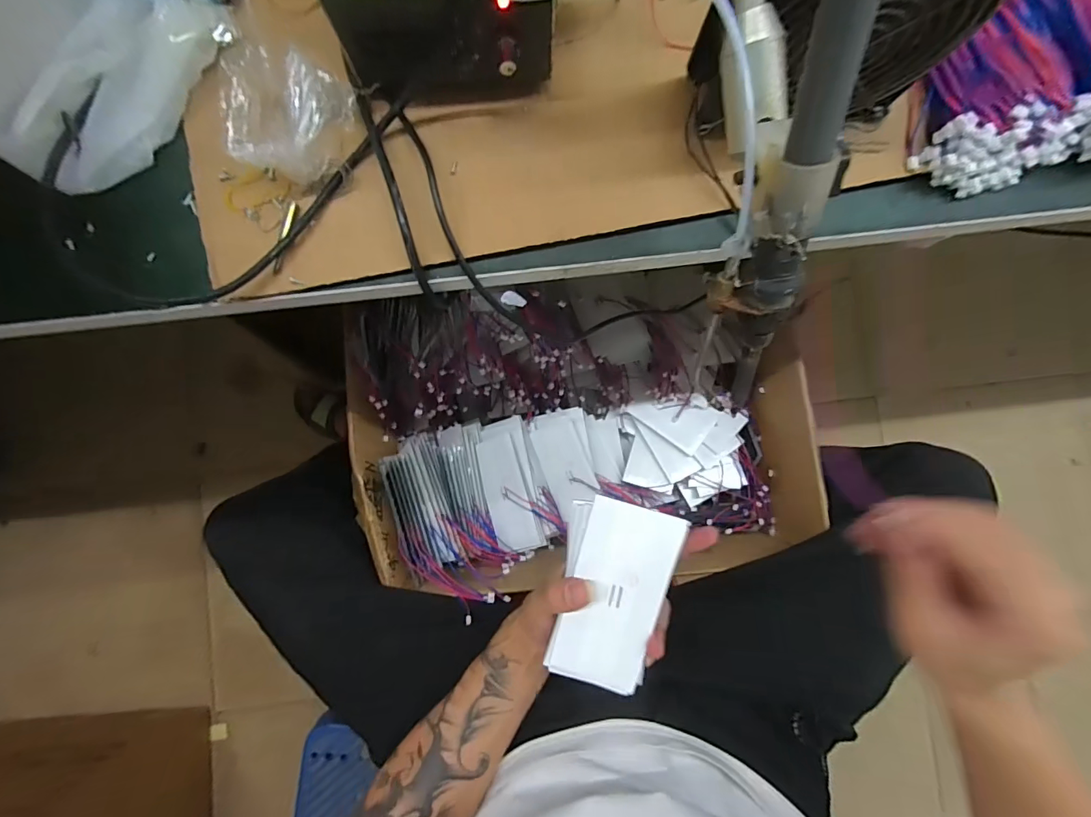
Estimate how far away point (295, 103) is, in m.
0.24
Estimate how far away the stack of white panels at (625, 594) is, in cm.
33.8
